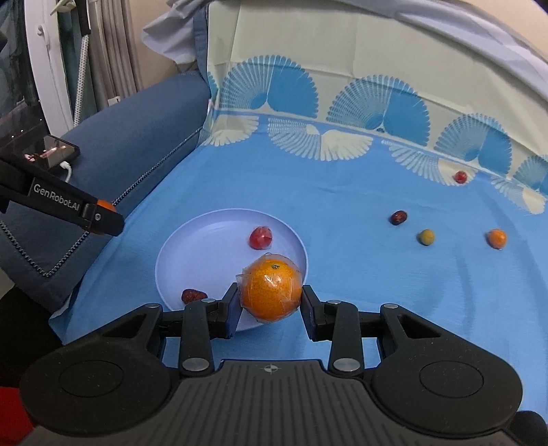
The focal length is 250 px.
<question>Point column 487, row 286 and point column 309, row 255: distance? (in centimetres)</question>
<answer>29.9 centimetres.</answer>
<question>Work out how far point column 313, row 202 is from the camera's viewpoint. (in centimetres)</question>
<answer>44.1 centimetres.</answer>
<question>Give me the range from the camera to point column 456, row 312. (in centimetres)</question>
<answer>26.8 centimetres.</answer>
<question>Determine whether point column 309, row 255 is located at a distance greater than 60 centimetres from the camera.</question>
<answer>No.</answer>
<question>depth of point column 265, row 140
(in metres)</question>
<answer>0.606 metres.</answer>
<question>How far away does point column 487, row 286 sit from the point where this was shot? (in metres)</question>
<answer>0.289 metres.</answer>
